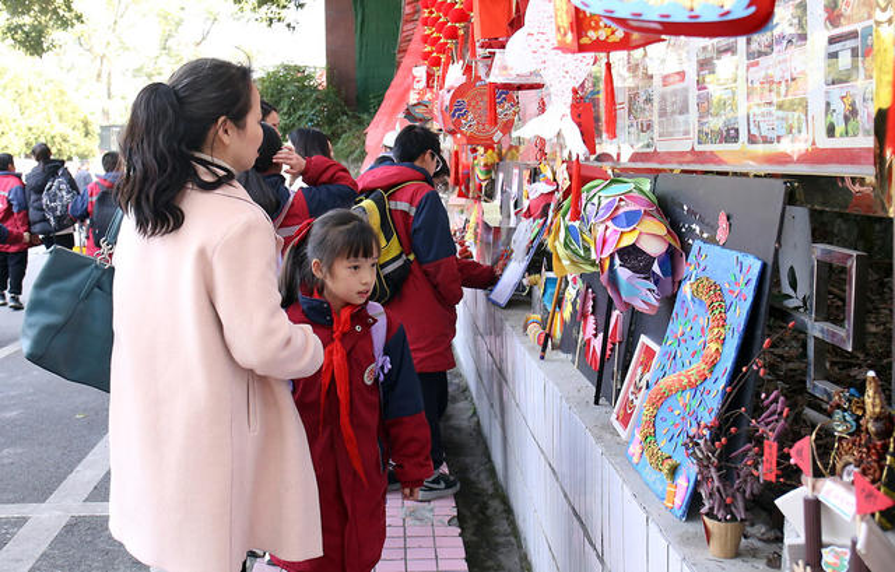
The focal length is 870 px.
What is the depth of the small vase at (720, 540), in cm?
176.1
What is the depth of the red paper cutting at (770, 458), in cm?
158.6
